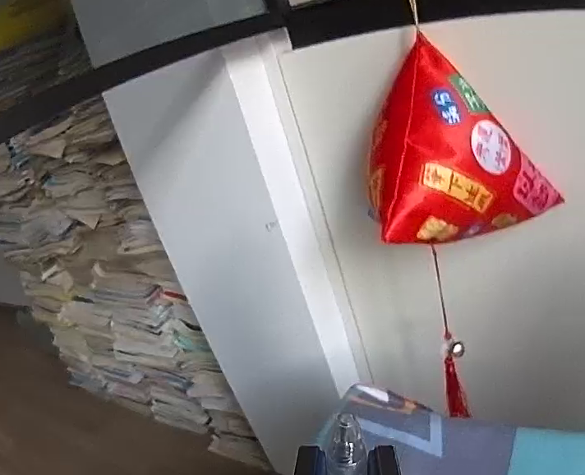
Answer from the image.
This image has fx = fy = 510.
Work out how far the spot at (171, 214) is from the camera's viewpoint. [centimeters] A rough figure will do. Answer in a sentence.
In this image, the depth of the spot at (171, 214) is roughly 70 cm.
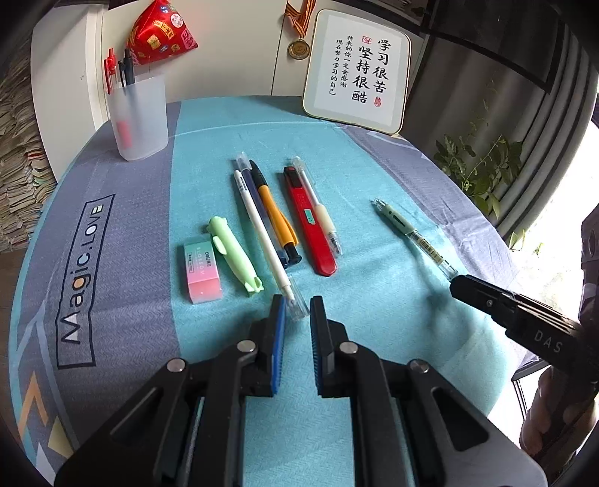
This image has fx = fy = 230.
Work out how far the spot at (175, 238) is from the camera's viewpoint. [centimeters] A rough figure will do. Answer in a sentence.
In this image, the depth of the spot at (175, 238) is roughly 15 cm.
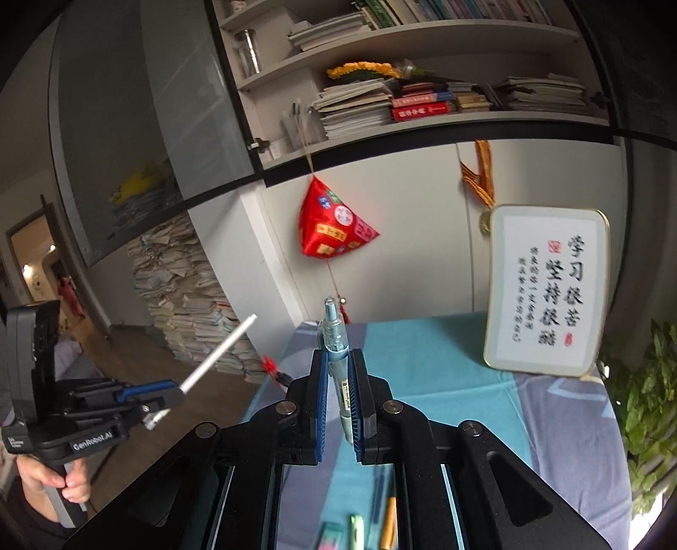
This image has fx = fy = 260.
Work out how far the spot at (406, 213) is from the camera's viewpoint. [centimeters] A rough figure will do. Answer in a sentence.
In this image, the depth of the spot at (406, 213) is roughly 59 cm.
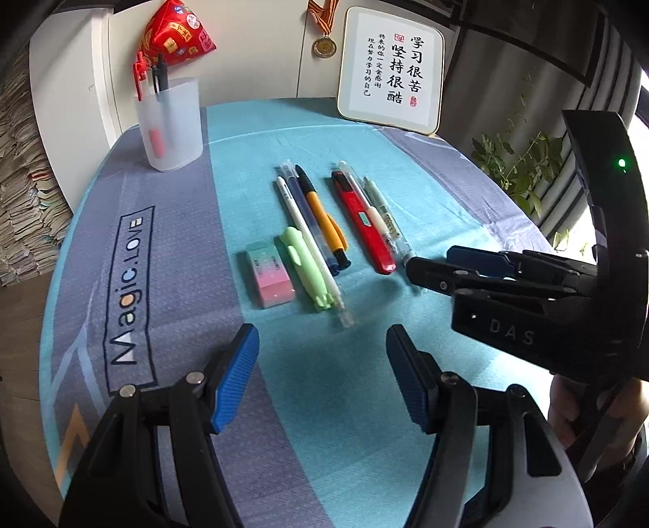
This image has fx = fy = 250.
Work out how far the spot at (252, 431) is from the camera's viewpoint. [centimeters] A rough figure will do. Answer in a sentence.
In this image, the depth of the spot at (252, 431) is roughly 10 cm.
